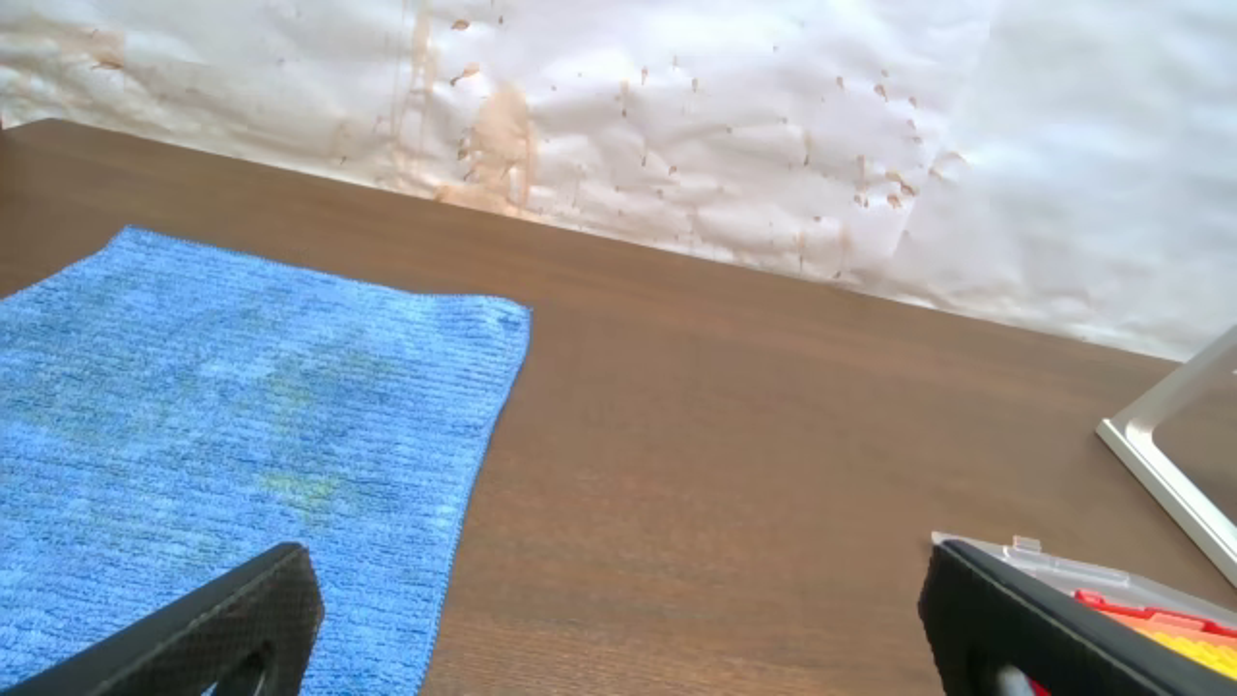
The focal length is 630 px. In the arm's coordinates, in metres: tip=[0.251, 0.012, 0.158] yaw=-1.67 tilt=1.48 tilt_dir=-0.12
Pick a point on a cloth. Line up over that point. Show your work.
Cloth: pixel (194, 426)
Going straight down, the gripper lands: below the image
Offset right in the image: about -0.186 m
Offset up in the image: about 0.166 m
Image right, in the arm's axes = (cos(yaw), sin(yaw)) = (cos(-1.67), sin(-1.67)) = (-0.099, -0.995)
Image up, in the arm's axes = (-sin(yaw), cos(yaw)) = (0.995, -0.099)
Move = offset right * image right + offset up * image up = -0.186 * (-0.099, -0.995) + 0.166 * (0.995, -0.099) = (0.184, 0.169) m
Goal = tip + move = (0.251, 0.012) + (0.184, 0.169) = (0.435, 0.181) m
Distance to move = sqrt(0.184^2 + 0.169^2) = 0.250 m
Already lined up (within 0.02 m)? 0.250 >= 0.02, so no
